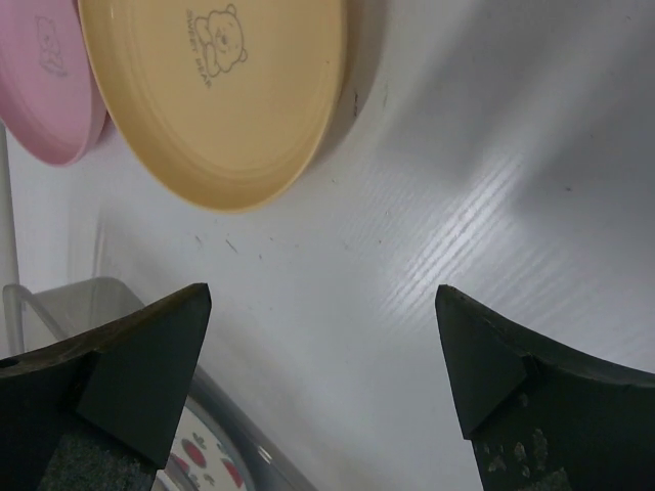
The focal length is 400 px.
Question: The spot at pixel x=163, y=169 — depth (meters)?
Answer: 0.282 m

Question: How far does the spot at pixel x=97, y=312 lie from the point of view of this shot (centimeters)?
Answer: 36.5 cm

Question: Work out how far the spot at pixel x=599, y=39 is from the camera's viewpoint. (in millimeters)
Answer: 143 mm

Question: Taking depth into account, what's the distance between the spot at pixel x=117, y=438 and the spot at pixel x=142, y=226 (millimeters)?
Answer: 299 mm

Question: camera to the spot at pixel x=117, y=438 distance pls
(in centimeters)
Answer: 8.8 cm

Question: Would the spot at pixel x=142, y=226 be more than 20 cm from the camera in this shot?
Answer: Yes

